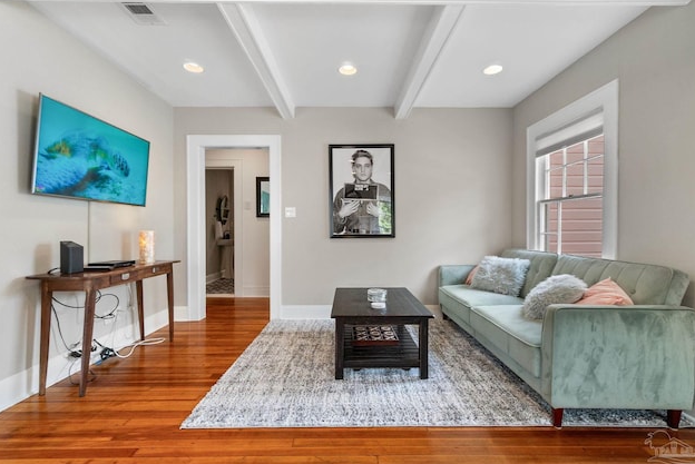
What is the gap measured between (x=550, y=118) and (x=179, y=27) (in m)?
3.34

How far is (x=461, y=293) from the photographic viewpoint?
3.21 m

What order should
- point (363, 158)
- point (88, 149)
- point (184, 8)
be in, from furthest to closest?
point (363, 158) > point (88, 149) > point (184, 8)

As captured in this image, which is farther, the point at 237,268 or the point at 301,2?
the point at 237,268

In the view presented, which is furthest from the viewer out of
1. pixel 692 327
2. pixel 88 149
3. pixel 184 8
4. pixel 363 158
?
pixel 363 158

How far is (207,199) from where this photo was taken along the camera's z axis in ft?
21.3

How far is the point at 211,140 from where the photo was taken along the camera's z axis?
3.91 meters

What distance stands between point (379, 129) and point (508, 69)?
1482 millimetres

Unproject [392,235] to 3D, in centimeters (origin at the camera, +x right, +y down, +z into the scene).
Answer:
(55, 4, 391)

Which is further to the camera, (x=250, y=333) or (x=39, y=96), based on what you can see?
(x=250, y=333)

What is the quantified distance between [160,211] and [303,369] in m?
2.50

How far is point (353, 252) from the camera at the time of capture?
13.0 ft

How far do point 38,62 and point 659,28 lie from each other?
13.4 feet

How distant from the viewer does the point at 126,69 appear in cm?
300

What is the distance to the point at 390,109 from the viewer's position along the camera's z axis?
3887mm

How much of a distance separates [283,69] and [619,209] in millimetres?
2975

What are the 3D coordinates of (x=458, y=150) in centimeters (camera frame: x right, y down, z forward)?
(136, -100, 393)

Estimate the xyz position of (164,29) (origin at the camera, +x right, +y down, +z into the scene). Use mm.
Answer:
(-1328, -1471, 2348)

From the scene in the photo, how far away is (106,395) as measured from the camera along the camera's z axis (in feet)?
7.10

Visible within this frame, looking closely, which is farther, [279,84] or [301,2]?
[279,84]

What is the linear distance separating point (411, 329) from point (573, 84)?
273cm

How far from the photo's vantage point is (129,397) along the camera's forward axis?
6.97 ft

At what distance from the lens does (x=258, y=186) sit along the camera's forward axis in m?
5.18
